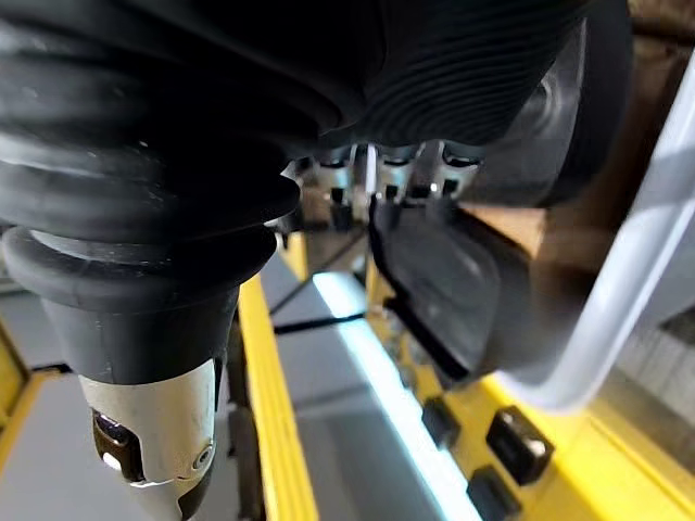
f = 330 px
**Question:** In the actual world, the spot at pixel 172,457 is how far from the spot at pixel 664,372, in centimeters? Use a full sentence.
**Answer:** A string stretched from the spot at pixel 172,457 to the spot at pixel 664,372 would measure 85.5 centimeters.

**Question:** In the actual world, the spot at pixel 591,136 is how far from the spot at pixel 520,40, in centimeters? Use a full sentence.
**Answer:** A string stretched from the spot at pixel 591,136 to the spot at pixel 520,40 would measure 19.8 centimeters.

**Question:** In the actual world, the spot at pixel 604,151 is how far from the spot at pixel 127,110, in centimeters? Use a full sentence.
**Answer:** A string stretched from the spot at pixel 604,151 to the spot at pixel 127,110 would measure 28.3 centimeters.

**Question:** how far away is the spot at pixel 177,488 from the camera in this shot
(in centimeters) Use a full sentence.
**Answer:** The estimated depth of the spot at pixel 177,488 from the camera is 9.7 centimeters.

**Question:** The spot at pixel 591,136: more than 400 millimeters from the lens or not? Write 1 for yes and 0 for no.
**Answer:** 0

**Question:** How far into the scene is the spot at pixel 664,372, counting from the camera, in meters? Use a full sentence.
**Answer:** The spot at pixel 664,372 has a depth from the camera of 0.613 meters.

